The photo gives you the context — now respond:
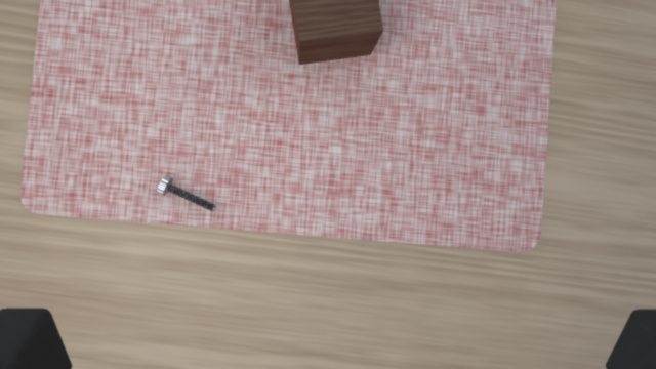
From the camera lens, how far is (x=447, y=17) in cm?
37.7

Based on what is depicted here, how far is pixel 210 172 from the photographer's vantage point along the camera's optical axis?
0.36m

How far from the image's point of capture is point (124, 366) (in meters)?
0.35

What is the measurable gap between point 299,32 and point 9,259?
25.6cm

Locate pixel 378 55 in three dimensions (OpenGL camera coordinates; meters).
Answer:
(0.038, 0.096, -0.373)

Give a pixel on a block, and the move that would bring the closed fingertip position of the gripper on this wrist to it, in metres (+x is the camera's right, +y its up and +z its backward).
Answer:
(335,29), offset (0.002, 0.127, -0.222)

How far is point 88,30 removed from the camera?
0.36 meters

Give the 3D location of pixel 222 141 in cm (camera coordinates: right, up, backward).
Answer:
(-7.6, 3.1, -36.3)

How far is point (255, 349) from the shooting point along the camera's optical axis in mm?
361

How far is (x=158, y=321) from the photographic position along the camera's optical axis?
14.07 inches

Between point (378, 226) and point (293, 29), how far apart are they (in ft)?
0.52

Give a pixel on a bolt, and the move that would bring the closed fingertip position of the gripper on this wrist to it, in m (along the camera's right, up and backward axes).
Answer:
(179,192), offset (-0.106, 0.024, -0.256)

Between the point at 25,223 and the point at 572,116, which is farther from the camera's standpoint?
the point at 572,116

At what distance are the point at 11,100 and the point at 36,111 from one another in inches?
0.78

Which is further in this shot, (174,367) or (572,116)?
(572,116)

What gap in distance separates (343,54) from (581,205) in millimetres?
213

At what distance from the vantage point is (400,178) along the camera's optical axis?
1.216 feet

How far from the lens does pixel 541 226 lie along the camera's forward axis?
0.38 meters
